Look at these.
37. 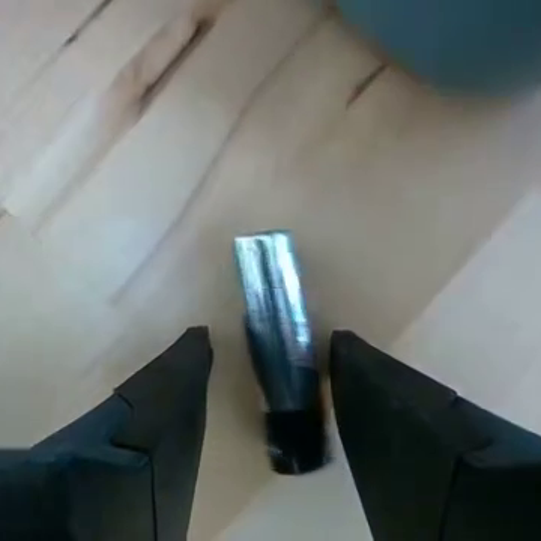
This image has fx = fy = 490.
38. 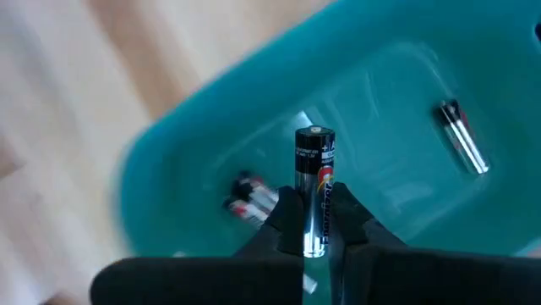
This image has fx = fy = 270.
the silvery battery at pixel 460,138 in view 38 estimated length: 2.0 inches
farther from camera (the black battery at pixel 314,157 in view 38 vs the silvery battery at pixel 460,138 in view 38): the silvery battery
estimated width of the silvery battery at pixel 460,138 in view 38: 0.5 inches
